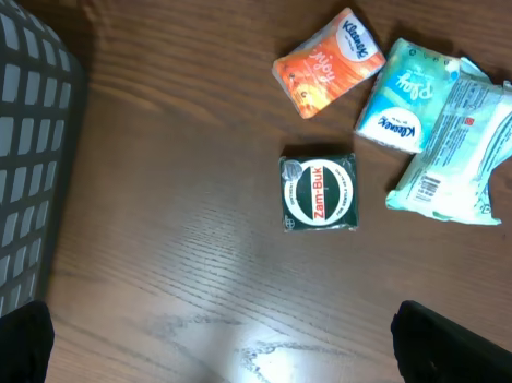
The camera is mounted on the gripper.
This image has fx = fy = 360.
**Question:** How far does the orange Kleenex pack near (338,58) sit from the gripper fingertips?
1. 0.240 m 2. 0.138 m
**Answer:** 1. 0.240 m

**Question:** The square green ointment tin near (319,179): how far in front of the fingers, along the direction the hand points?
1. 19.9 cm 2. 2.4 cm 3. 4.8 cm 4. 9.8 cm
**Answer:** 1. 19.9 cm

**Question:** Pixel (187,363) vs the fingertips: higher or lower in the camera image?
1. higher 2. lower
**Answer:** 2. lower

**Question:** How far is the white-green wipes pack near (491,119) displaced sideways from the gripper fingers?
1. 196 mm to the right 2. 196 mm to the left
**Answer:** 1. 196 mm to the right

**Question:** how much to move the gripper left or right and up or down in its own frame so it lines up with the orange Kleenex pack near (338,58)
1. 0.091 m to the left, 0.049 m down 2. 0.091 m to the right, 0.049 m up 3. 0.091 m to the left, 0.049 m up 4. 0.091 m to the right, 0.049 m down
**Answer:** 2. 0.091 m to the right, 0.049 m up

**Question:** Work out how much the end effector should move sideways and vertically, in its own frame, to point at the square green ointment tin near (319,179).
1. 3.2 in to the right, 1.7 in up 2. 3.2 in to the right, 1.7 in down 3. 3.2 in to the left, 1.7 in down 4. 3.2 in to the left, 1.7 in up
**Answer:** 2. 3.2 in to the right, 1.7 in down

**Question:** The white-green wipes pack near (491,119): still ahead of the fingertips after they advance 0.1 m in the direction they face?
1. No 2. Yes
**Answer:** 2. Yes

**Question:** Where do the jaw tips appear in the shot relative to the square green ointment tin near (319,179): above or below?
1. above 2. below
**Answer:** 2. below

